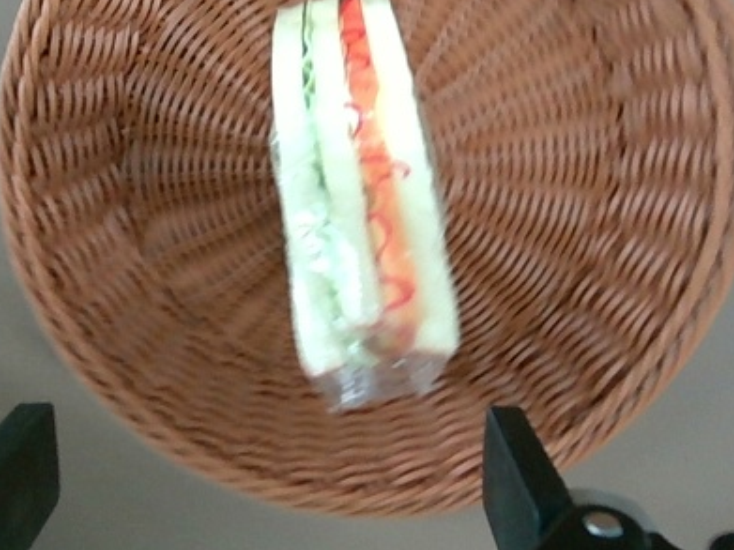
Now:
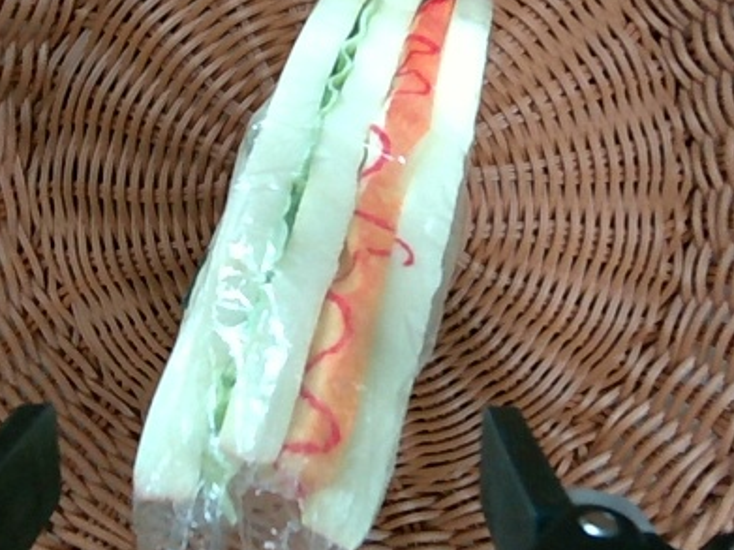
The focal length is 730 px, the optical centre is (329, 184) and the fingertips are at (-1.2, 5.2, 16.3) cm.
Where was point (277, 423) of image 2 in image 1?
[372, 299]
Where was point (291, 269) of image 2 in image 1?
[337, 211]
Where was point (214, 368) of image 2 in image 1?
[320, 289]
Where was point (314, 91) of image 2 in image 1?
[298, 101]
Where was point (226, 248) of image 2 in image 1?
[293, 219]
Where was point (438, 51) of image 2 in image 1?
[364, 34]
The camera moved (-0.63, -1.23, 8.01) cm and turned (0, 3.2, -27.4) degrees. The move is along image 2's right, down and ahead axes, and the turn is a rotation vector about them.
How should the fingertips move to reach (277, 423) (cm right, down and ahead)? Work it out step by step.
Same point in image 1: (372, 299)
Lens distortion: small
Without the rotation = (372, 299) rotated by (0, -3.2, 27.4) degrees = (275, 296)
Disparity in y = 296 - 423 = -127 px
Pixels from centre = 296 - 184 = 112 px
Depth = (focal length * move down - pixels from centre * move ahead) / disparity = (730 * (-1.23) - 112 * 8.01) / (-127) = (-897.9 - 897.12) / (-127) = -1795.02 / (-127) = 14.1 cm
Right of the camera = (x - centre x) * depth / focal length = (277 - 329) * 14.1 / 730 = -1.0 cm
Down from the camera = (y - centre y) * depth / focal length = (423 - 184) * 14.1 / 730 = 4.6 cm
From the fingertips = (right, down, depth) - fingertips = (-1.0, 4.6, 14.1) - (-1.2, 5.2, 16.3) = (0.2, -0.6, -2.2) cm
Would closing now pinch that exact spot? yes
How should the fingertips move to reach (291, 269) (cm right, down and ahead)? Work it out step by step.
Same point in image 1: (337, 211)
Lens distortion: small
Without the rotation = (337, 211) rotated by (0, -3.2, 27.4) degrees = (284, 202)
Disparity in y = 202 - 269 = -67 px
Pixels from centre = 202 - 184 = 18 px
Depth = (focal length * move down - pixels from centre * move ahead) / disparity = (730 * (-1.23) - 18 * 8.01) / (-67) = (-897.9 - 144.18) / (-67) = -1042.08 / (-67) = 15.6 cm
Right of the camera = (x - centre x) * depth / focal length = (291 - 329) * 15.6 / 730 = -0.8 cm
Down from the camera = (y - centre y) * depth / focal length = (269 - 184) * 15.6 / 730 = 1.8 cm
From the fingertips = (right, down, depth) - fingertips = (-0.8, 1.8, 15.6) - (-1.2, 5.2, 16.3) = (0.4, -3.4, -0.7) cm
Would closing now pinch that exact spot? no
